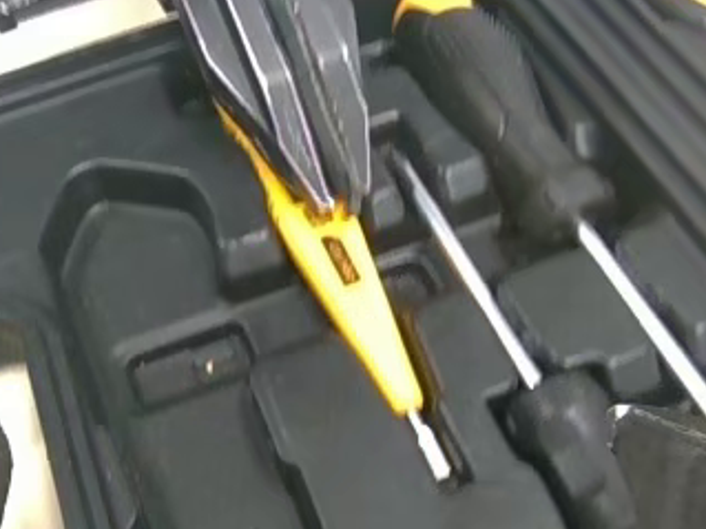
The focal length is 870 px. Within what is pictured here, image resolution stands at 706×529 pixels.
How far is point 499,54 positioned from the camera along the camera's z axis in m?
0.217

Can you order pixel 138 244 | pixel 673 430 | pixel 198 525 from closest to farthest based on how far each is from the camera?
1. pixel 673 430
2. pixel 198 525
3. pixel 138 244

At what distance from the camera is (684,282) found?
0.609 ft

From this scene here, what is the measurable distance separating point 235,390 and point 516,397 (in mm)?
57

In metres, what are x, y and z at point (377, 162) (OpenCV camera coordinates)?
(0.005, -0.023, 0.208)

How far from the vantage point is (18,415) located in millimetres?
183

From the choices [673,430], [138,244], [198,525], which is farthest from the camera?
[138,244]

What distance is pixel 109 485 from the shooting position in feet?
0.520

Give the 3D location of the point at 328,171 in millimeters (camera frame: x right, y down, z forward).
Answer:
(-6, -20, 198)

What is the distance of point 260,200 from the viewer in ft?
0.660

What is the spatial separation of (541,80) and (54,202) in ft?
0.395

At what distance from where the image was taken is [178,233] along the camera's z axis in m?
0.208

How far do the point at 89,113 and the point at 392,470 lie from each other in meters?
0.121

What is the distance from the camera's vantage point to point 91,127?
0.217m

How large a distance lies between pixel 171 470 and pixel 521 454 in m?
0.069

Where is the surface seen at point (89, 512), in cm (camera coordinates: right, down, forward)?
(-4.8, 4.5, 15.1)

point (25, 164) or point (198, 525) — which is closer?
point (198, 525)

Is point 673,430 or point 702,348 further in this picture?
point 702,348

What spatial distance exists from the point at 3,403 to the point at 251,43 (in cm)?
9.8

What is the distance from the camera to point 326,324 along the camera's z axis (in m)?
0.193

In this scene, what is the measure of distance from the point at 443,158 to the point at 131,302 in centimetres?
7.9

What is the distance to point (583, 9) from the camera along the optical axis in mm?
229
